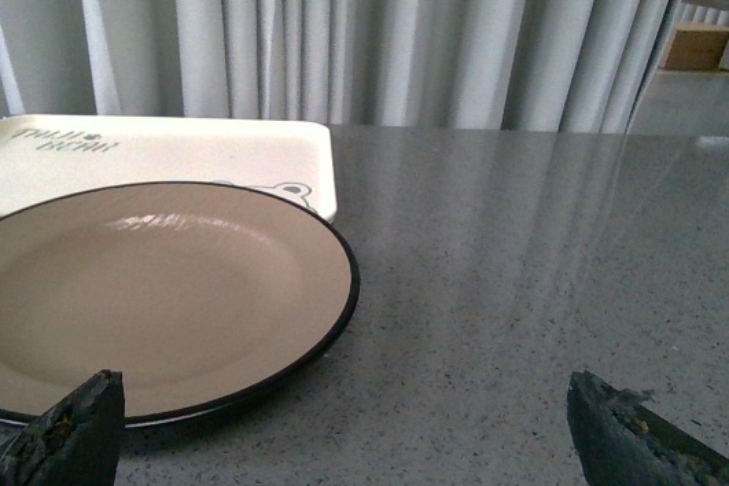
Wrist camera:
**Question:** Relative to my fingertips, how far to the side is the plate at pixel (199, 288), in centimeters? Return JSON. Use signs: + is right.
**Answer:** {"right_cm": -6.3}

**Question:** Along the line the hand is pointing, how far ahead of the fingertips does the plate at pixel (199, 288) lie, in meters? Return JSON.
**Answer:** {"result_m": 0.202}

